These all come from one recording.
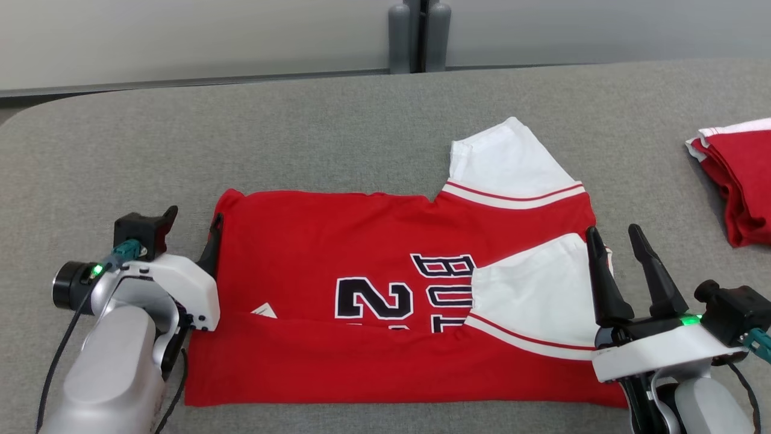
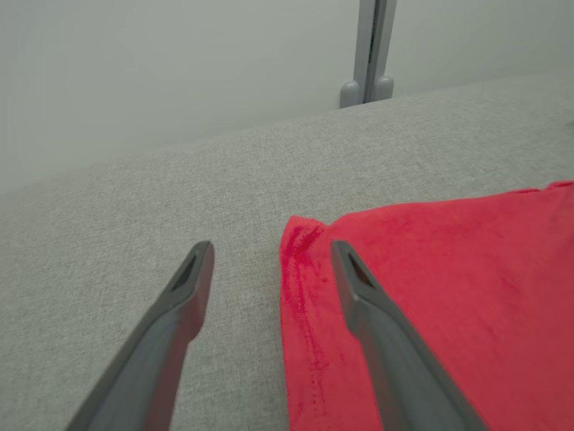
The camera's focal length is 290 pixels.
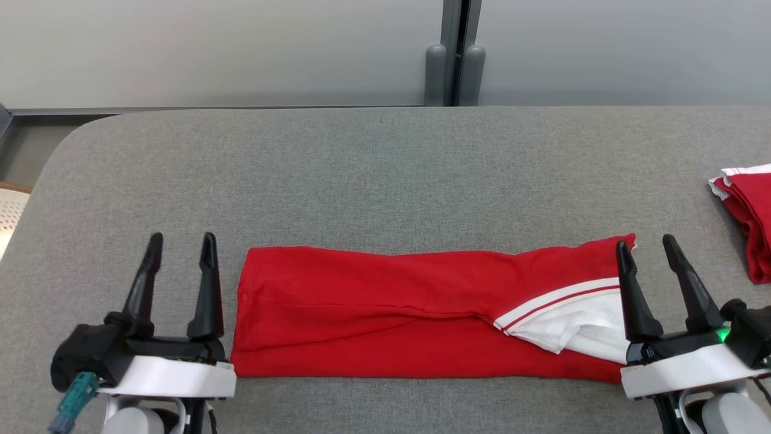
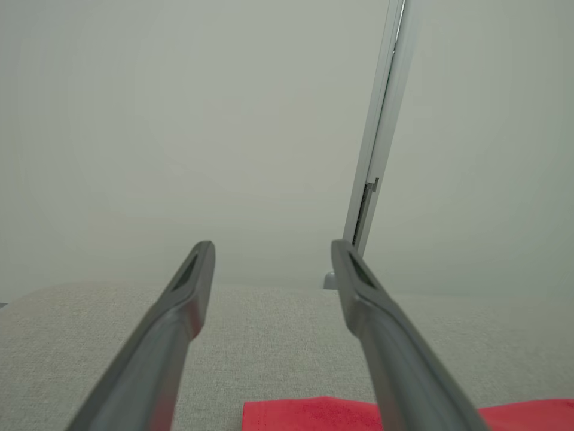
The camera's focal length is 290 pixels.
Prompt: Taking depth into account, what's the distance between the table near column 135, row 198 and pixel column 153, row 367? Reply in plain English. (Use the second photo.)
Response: Looks like 20.9 cm.

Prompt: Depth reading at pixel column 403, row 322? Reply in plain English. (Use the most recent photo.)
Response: That's 7.1 cm.

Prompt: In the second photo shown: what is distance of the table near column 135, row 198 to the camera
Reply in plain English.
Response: I'd estimate 23.8 cm.

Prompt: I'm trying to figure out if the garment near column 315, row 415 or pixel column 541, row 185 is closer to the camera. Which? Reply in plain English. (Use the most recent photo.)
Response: Looks like the garment near column 315, row 415.

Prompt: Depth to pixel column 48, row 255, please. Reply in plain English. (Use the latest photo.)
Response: That's 70.4 cm.

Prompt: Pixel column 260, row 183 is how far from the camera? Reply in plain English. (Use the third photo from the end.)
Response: Around 23.0 cm.

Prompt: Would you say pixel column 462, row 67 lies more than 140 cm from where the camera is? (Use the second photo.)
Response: no

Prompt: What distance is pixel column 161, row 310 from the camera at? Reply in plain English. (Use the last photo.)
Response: Looks like 7.2 cm.

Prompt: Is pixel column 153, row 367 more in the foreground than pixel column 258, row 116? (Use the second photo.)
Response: yes

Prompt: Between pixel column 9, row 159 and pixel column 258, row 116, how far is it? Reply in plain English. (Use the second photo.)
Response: About 51.1 cm, straight-line.

